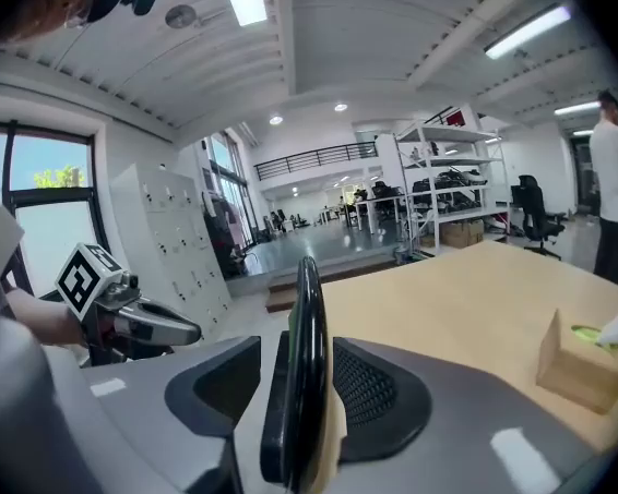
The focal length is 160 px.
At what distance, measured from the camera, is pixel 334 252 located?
2.73m

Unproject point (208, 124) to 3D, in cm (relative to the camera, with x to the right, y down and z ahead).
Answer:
(-144.6, -183.4, 189.2)

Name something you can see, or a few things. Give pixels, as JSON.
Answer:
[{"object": "chair", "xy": [300, 330]}]

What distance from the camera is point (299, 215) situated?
5.52 meters

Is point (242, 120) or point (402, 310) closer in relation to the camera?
point (402, 310)

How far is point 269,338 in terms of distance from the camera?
1408 millimetres

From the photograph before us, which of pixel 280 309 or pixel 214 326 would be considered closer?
pixel 214 326

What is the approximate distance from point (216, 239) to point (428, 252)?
3.21 meters

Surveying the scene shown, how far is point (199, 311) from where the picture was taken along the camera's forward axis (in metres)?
1.36

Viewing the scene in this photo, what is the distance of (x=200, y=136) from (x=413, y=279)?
3061 millimetres

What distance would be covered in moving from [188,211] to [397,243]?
285.7cm

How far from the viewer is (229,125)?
2021 mm

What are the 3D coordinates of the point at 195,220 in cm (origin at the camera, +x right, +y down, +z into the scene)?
(-129.1, -31.6, 165.6)

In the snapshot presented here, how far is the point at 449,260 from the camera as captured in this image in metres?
0.59

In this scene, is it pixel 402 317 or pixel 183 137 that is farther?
pixel 183 137

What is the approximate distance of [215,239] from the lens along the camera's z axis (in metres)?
2.46

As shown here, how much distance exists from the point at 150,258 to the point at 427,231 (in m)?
3.54

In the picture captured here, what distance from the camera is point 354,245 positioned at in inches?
113.03
